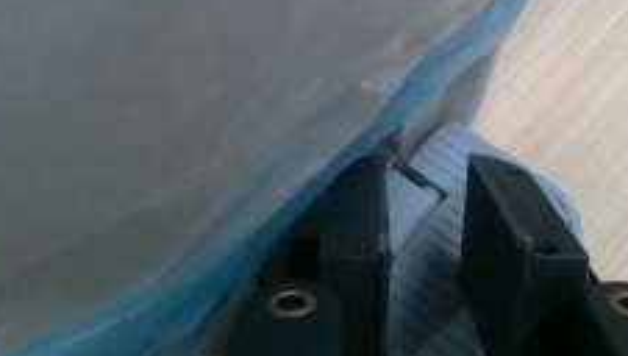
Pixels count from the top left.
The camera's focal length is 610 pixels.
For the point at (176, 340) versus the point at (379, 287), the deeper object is the point at (176, 340).
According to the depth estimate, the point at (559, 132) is 145 mm from the camera.
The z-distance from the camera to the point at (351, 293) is 71 mm.
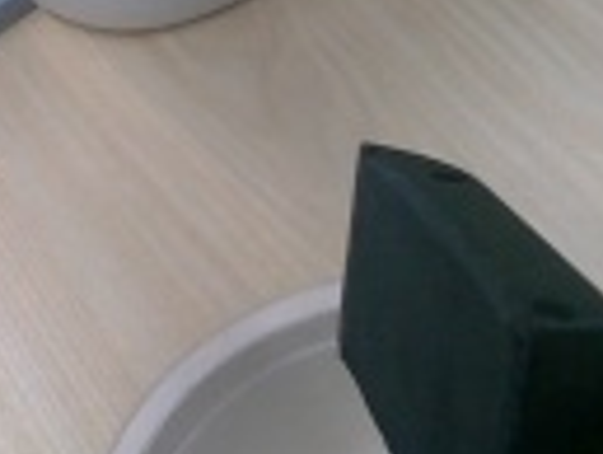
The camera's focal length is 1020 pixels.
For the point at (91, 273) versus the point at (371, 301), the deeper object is the point at (91, 273).
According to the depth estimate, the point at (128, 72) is 290 mm from the camera.
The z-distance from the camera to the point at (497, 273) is 82 mm.
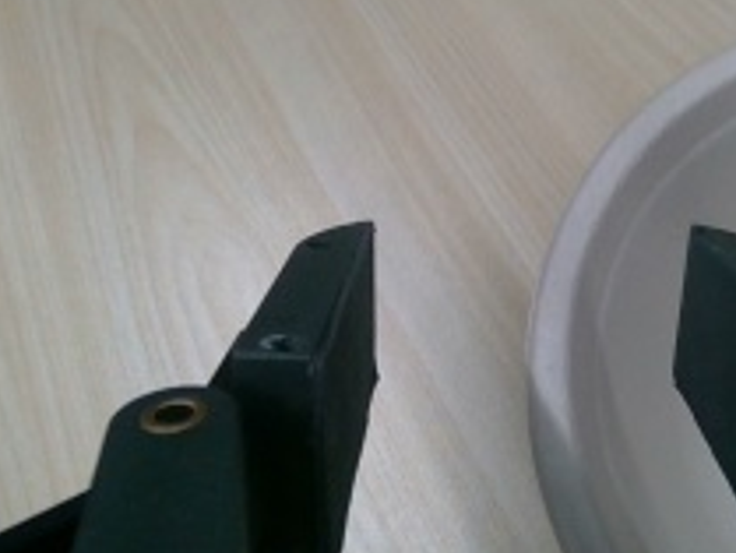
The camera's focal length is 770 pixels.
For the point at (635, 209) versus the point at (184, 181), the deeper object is the point at (184, 181).
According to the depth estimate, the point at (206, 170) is 212 mm from the camera.
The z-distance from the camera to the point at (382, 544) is 162 mm.
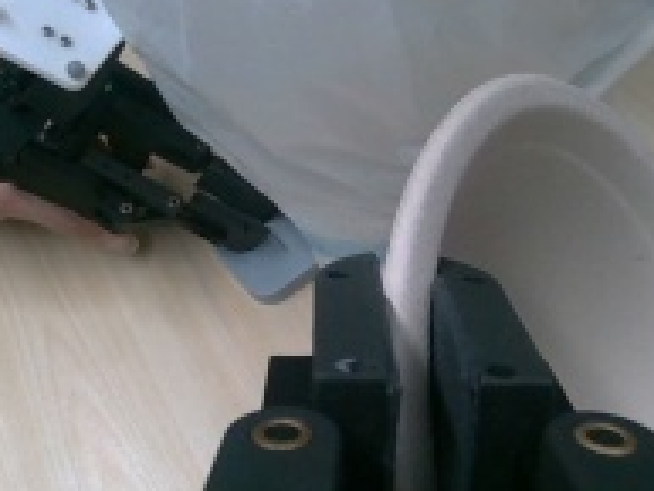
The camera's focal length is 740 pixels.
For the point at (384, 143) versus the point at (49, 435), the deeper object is the point at (49, 435).
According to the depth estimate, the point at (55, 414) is 345 mm from the camera.
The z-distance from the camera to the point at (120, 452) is 331 mm.
